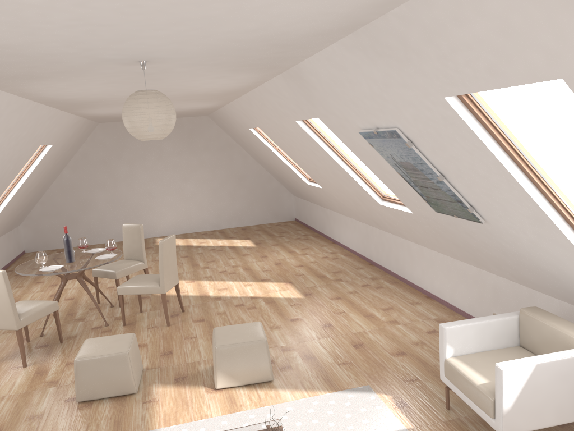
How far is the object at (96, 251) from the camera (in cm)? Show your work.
Opposite edges: (85, 252), (105, 248)
Physical size ≈ 25.8 cm
Size in the image = √((105 - 85)² + (252 - 248)²) = 20 px
Focal length ≈ 500 px
Distance from the camera = focal length · physical size / size in the image = 500 · 25.8 / 20 = 645.0 cm
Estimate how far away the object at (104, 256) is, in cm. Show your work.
Opposite edges: (95, 258), (116, 254)
Physical size ≈ 26.7 cm
Size in the image = √((116 - 95)² + (258 - 254)²) = 21 px
Distance from the camera = focal length · physical size / size in the image = 500 · 26.7 / 21 = 635.7 cm
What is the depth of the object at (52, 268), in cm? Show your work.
Opposite edges: (38, 269), (63, 266)
Physical size ≈ 27.6 cm
Size in the image = √((63 - 38)² + (269 - 266)²) = 25 px
Distance from the camera = focal length · physical size / size in the image = 500 · 27.6 / 25 = 552.0 cm
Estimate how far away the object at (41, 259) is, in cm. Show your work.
Opposite edges: (41, 250), (41, 266)
Physical size ≈ 18.1 cm
Size in the image = 266 - 250 = 16 px
Distance from the camera = focal length · physical size / size in the image = 500 · 18.1 / 16 = 565.6 cm
